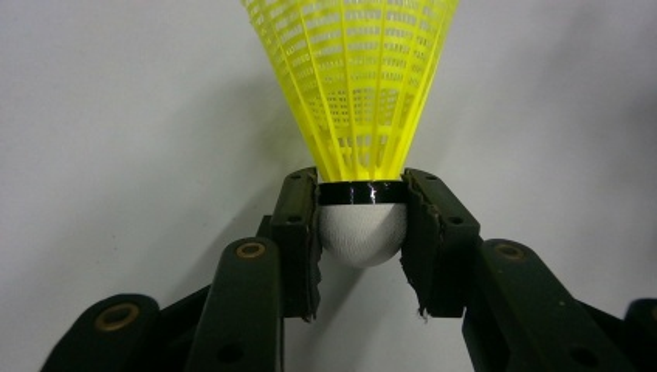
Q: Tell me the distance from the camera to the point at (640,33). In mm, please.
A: 179
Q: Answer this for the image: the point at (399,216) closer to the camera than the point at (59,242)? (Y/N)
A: Y
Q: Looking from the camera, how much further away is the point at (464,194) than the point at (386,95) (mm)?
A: 63
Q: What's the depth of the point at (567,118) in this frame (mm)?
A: 157
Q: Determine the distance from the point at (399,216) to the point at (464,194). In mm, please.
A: 71
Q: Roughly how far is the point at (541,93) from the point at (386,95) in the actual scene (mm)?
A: 125
